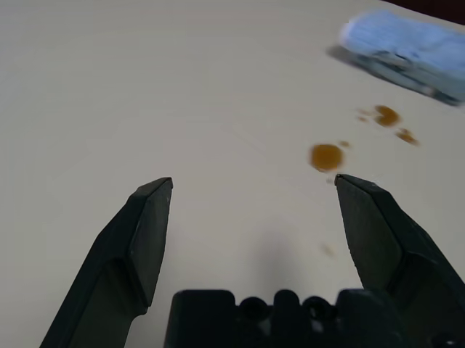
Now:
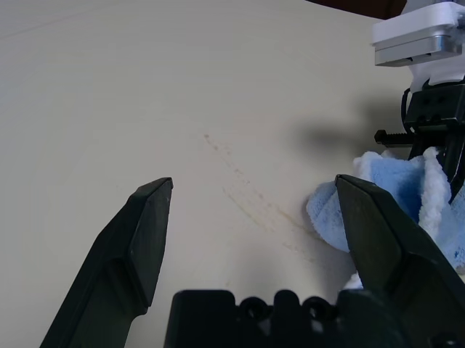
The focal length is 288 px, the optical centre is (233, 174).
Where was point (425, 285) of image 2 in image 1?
on the gripper
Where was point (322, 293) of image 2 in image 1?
hidden
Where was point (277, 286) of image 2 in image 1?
hidden
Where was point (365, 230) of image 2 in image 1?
on the gripper
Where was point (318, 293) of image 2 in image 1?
hidden
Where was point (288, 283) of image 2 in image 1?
hidden
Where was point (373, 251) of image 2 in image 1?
on the gripper
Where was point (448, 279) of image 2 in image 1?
on the gripper
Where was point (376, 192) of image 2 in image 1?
on the gripper
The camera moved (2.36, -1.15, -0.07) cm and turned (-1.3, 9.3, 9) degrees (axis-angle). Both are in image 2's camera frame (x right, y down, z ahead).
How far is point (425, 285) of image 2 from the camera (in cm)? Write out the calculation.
Same point in image 1: it moves with the camera, so can't triangulate
Estimated depth ≈ 7.3 cm
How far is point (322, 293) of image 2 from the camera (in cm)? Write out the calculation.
Same point in image 1: hidden, so can't triangulate
Estimated depth ≈ 19.3 cm
